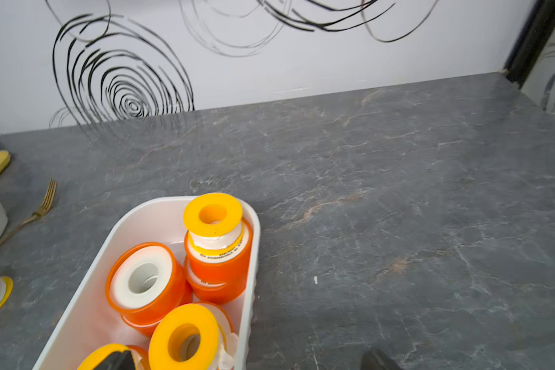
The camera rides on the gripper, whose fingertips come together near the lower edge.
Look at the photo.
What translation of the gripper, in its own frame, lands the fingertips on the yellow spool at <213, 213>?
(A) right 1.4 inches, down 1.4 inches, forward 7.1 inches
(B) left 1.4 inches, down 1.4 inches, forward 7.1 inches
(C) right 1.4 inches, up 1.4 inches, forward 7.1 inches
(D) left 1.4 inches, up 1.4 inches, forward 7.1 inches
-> (B)
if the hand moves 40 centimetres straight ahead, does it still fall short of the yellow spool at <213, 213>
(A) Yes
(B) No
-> (B)
